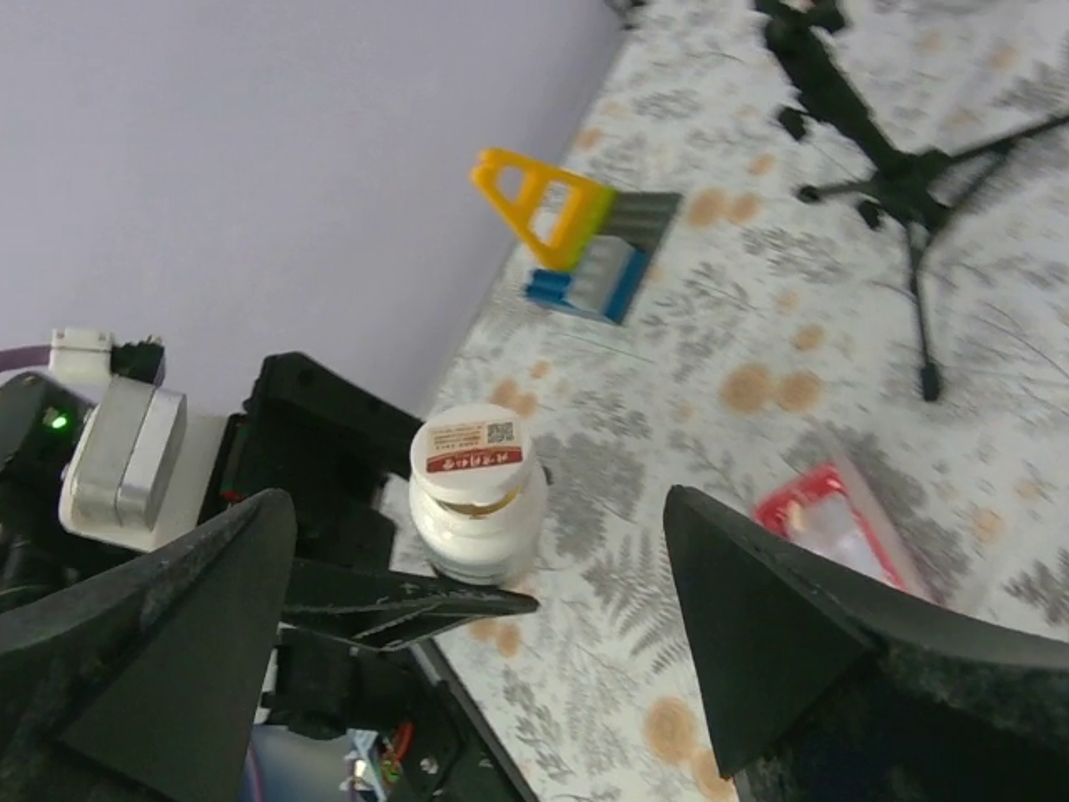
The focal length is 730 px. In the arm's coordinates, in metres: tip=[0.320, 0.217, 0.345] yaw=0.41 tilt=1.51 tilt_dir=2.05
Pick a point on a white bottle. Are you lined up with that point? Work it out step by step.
White bottle: at (478, 493)
Going straight down, the gripper lands at: (1043, 715)
Offset right in the picture ≈ -0.047 m
Offset up in the picture ≈ 0.032 m
Picture right, in the arm's axes = (cos(yaw), sin(yaw)) = (cos(0.41), sin(0.41)) = (0.917, 0.399)
Picture up, in the arm's axes = (-sin(yaw), cos(yaw)) = (-0.399, 0.917)
Move = offset right * picture right + offset up * picture up = -0.047 * (0.917, 0.399) + 0.032 * (-0.399, 0.917) = (-0.056, 0.011) m
Goal = tip + move = (0.320, 0.217) + (-0.056, 0.011) = (0.264, 0.228) m
Length of the move = sqrt((-0.056)^2 + 0.011^2) = 0.057 m
Lined up (within 0.02 m)? 0.057 >= 0.02, so no
